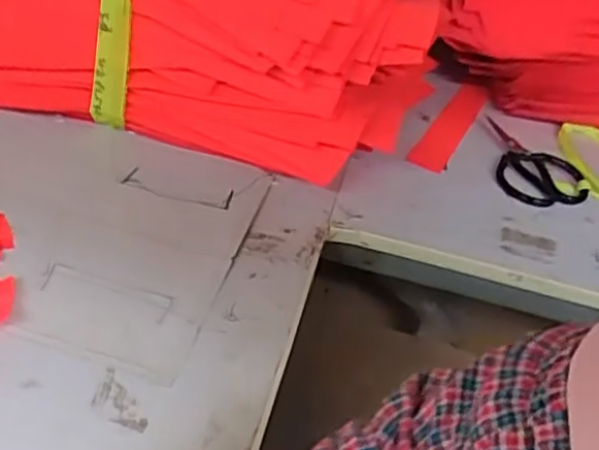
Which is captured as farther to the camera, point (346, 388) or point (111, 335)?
point (346, 388)

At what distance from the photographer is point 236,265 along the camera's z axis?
684 millimetres

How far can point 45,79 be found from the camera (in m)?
0.813

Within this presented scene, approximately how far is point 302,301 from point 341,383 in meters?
0.678

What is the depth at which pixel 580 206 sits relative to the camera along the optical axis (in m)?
0.853

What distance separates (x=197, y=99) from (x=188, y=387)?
36.8 cm

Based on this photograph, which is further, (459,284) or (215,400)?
(459,284)

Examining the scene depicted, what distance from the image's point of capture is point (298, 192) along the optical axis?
0.780 meters

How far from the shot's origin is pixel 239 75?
0.773m

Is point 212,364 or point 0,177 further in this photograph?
point 0,177

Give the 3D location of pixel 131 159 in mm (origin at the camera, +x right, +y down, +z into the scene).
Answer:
(-202, -79, 802)

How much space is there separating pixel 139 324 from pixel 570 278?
44.8cm

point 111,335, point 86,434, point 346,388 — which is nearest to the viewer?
point 86,434

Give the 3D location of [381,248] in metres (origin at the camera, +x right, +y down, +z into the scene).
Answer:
(0.087, 0.026, 0.766)

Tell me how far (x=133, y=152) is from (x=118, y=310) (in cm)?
27.1

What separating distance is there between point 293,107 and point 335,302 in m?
0.686

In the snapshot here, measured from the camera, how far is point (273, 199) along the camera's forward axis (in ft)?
2.474

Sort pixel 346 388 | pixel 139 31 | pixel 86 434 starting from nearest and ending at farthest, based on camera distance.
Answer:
pixel 86 434, pixel 139 31, pixel 346 388

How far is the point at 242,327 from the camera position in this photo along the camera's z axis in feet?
2.035

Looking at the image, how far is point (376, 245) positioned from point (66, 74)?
1.390 ft

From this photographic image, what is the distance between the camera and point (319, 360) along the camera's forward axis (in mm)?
1297

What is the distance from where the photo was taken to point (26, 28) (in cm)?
78.4

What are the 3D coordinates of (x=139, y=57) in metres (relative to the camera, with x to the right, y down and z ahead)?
(-0.188, -0.197, 0.785)
